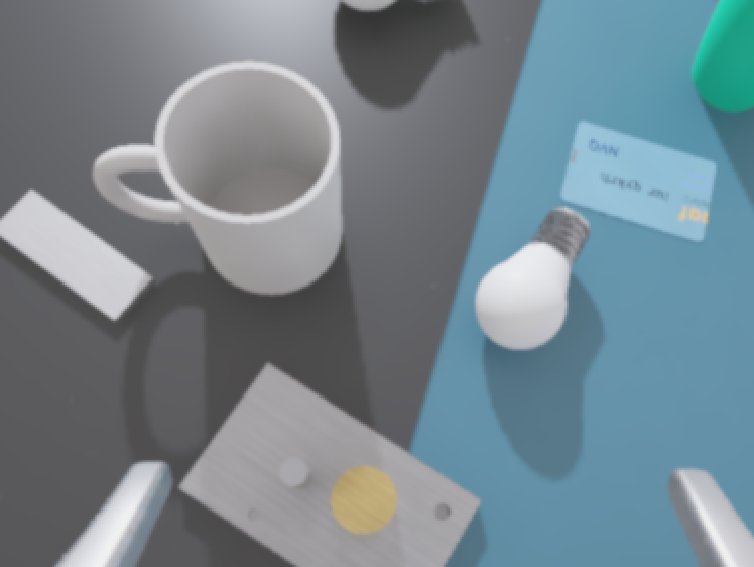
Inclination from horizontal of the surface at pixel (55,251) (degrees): 0
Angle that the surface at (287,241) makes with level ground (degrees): 90
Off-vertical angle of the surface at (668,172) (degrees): 90
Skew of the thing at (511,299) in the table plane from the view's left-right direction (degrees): 57
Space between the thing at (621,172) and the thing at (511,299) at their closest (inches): 1
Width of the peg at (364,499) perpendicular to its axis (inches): 1
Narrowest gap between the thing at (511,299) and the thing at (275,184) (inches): 3
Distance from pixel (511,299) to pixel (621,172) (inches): 5
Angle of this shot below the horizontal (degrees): 70
